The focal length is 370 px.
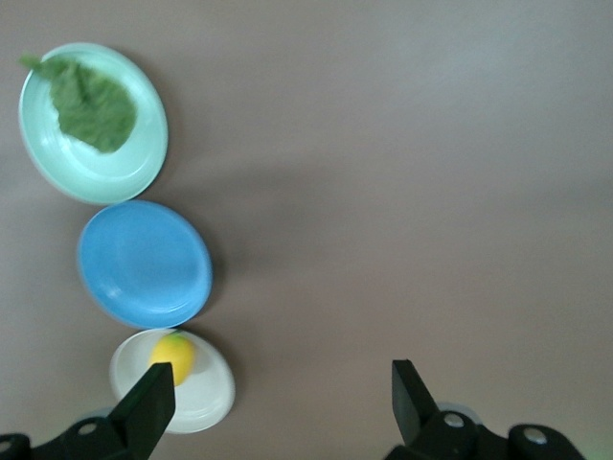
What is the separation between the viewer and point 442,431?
0.100 m

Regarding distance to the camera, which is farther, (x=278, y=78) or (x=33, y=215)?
(x=33, y=215)

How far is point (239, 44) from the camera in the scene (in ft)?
1.480

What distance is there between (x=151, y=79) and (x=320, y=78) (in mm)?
218

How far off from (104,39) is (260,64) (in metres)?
0.203

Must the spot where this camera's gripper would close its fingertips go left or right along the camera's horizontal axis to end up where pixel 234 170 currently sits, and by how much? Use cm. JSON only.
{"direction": "left", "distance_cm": 8.9}

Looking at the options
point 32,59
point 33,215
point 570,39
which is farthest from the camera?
point 33,215

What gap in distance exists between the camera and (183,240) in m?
0.521

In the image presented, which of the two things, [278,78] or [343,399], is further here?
[343,399]

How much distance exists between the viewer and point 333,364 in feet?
1.863

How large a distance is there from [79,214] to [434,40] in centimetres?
53.4

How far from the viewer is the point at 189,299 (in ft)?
1.796

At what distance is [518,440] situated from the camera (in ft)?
0.311

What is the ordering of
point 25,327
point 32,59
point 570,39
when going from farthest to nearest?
point 25,327, point 32,59, point 570,39

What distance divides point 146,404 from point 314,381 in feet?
1.627

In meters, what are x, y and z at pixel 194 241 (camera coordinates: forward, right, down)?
(0.516, -0.159, 0.015)

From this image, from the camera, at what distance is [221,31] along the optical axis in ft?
1.473

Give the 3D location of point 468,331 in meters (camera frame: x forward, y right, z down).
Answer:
(0.528, 0.229, 0.143)

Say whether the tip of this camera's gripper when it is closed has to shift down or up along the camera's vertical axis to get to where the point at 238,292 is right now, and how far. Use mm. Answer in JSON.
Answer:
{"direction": "down", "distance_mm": 31}

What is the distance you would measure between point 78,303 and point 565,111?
73.5 centimetres

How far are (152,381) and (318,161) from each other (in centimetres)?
38.7

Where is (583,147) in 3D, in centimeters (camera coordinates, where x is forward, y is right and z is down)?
(44.3, 33.2, -10.2)

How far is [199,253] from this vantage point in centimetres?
52.1

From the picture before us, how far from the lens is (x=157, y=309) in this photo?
1.832 ft

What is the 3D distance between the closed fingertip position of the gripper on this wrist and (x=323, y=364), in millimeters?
433

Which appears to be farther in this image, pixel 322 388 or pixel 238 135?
pixel 322 388

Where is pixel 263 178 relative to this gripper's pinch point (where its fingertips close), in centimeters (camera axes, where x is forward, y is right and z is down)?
(33.3, -4.9, -13.0)
